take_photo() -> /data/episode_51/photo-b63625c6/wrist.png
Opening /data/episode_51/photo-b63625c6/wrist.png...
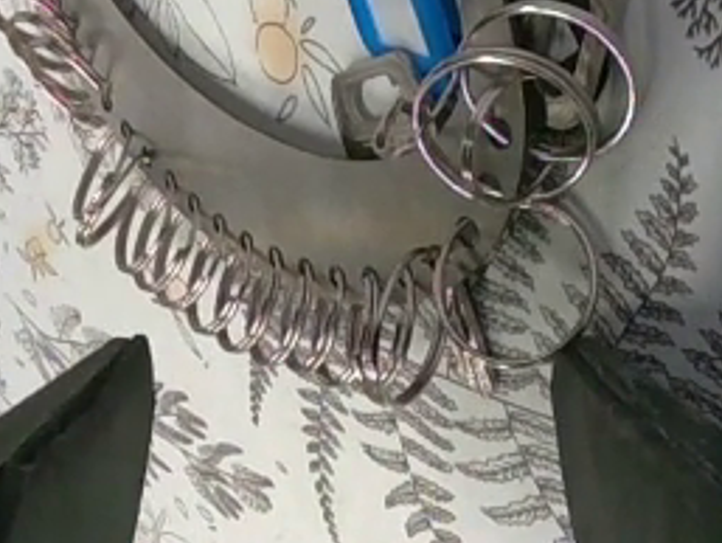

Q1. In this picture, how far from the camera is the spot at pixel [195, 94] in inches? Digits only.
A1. 7.8

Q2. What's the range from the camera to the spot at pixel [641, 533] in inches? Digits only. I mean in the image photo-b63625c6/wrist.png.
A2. 4.3

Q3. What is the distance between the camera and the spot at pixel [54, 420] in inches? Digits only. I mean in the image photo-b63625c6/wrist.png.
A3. 4.4

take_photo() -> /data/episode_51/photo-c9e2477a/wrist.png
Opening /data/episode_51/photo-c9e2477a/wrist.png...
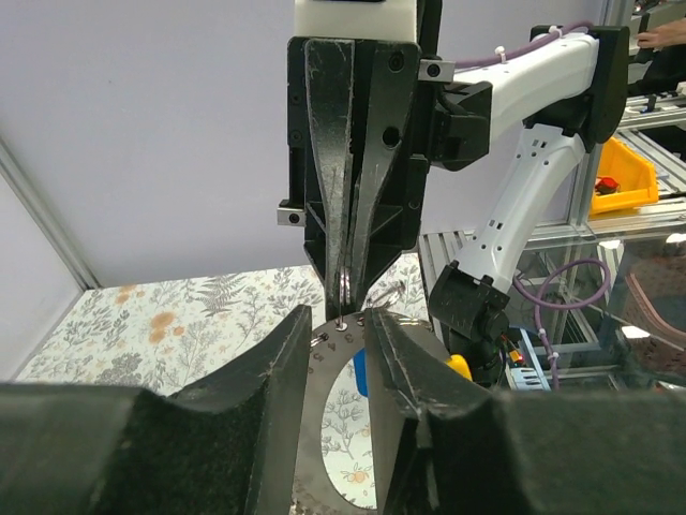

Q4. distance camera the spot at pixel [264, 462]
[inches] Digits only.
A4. 2.6

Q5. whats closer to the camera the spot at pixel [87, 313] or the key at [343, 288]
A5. key at [343, 288]

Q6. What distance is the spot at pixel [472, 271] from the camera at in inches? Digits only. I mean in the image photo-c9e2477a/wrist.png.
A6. 19.2

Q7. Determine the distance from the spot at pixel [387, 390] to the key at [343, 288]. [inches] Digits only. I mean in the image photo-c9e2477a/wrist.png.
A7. 3.1

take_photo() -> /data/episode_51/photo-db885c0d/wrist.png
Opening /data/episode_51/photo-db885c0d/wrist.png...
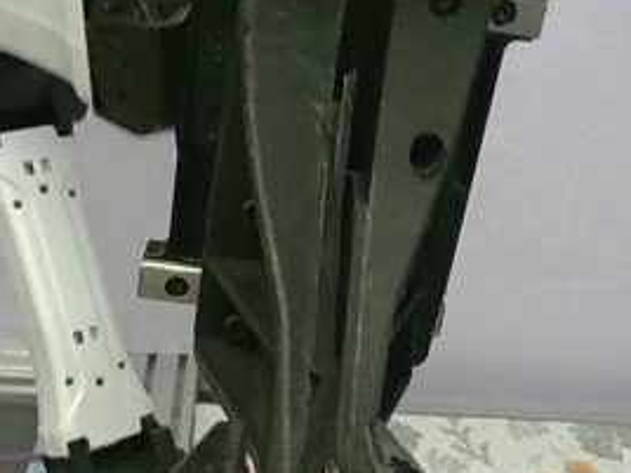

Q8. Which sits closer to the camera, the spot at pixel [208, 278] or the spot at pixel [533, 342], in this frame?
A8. spot at pixel [208, 278]

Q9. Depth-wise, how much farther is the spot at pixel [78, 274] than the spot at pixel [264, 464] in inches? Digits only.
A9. 14.7

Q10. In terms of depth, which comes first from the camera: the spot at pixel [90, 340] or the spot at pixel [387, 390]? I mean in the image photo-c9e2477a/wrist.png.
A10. spot at pixel [387, 390]

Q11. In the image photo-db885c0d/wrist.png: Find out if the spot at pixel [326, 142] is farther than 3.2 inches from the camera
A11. Yep

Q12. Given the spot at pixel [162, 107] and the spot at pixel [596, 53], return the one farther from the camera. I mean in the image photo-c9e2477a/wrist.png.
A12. spot at pixel [162, 107]

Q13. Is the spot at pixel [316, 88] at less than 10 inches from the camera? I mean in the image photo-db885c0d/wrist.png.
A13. Yep

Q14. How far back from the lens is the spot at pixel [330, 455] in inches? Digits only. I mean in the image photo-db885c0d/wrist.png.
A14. 6.6

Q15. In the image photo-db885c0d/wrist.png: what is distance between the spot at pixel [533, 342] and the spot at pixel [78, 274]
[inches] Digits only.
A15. 20.3

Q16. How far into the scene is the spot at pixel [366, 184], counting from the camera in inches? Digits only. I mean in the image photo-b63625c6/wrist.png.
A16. 6.7

